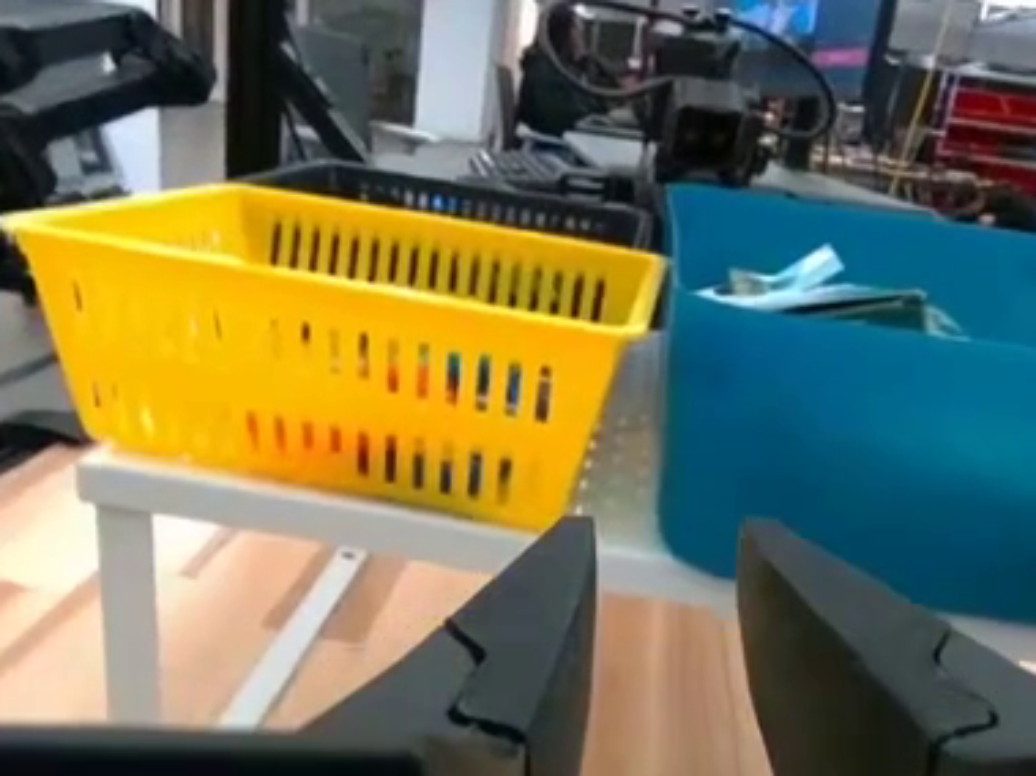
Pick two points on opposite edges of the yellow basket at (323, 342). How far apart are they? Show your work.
Actual size ≈ 13.7 cm
Edge pixels: (38, 288), (605, 394)
Size in the image = √((605 − 38)² + (394 − 288)²) = 577 px
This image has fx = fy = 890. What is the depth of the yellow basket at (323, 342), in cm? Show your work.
Depth = focal length × actual size / size in the image = 890 × 13.7 / 577 = 21.1 cm
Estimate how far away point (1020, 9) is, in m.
3.606
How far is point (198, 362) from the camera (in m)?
0.214
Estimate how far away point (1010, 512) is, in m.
0.196
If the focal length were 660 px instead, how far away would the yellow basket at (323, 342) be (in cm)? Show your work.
Depth = focal length × actual size / size in the image = 660 × 13.7 / 577 = 15.7 cm
